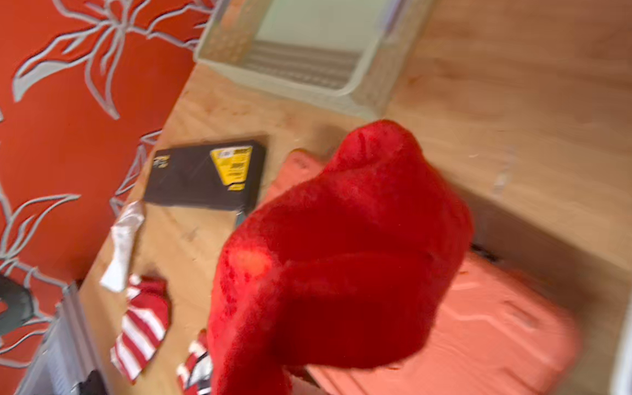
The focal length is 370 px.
pixel (452,346) depth: 28 centimetres
true distance pixel (123,261) to pixel (523,368): 55 centimetres
true distance pixel (134,340) to pixel (214,57): 41 centimetres
pixel (134,340) z-depth: 51 centimetres
pixel (452,346) distance from pixel (10,73): 67 centimetres
